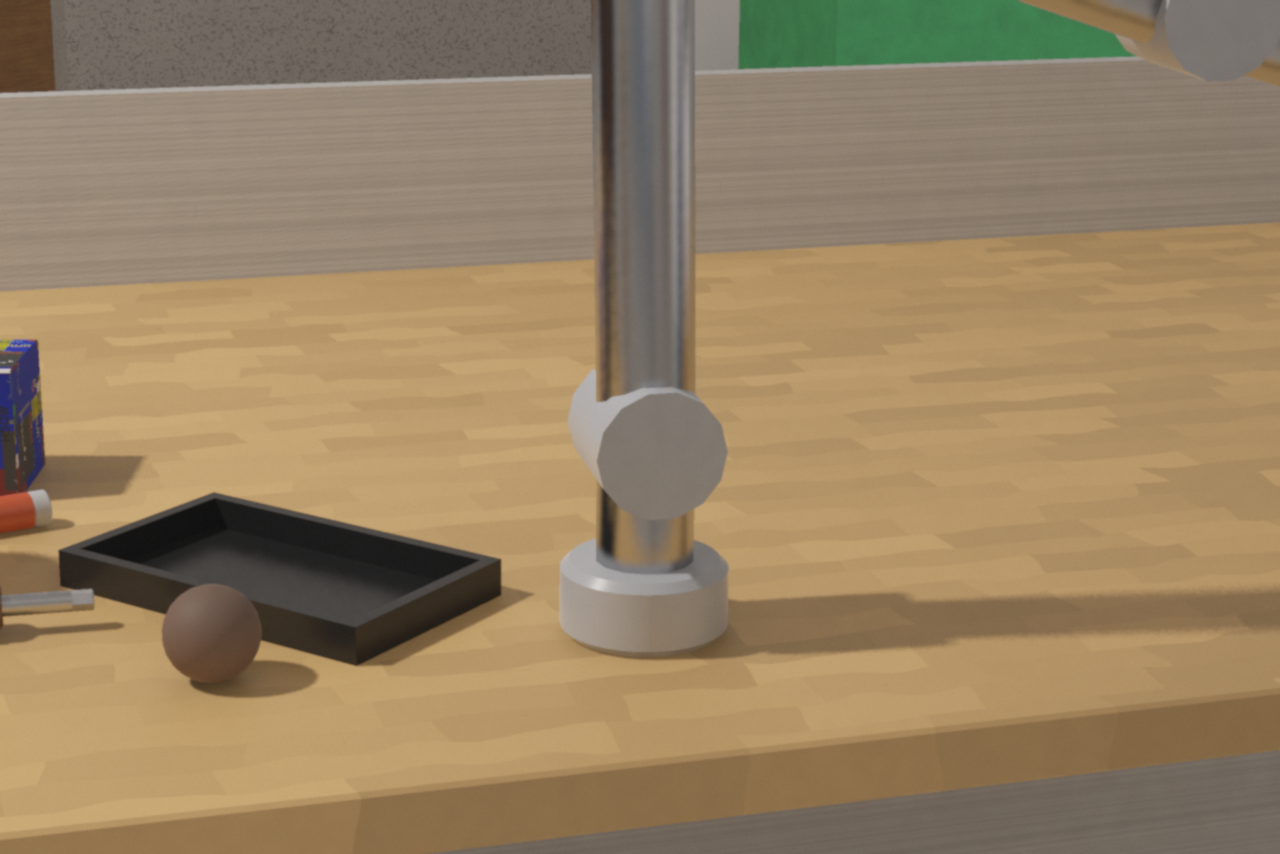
Input: Has the spot at pixel (1163, 71) got more than 100 centimetres of space between it and the camera?
Output: yep
Input: does the camera sit more than 200 centimetres from the ball at (211, 633)
Output: nope
Input: Quick check: how far is the spot at pixel (163, 561) from the tray at (288, 573) (cm)? No need to be exact.
Output: 7 centimetres
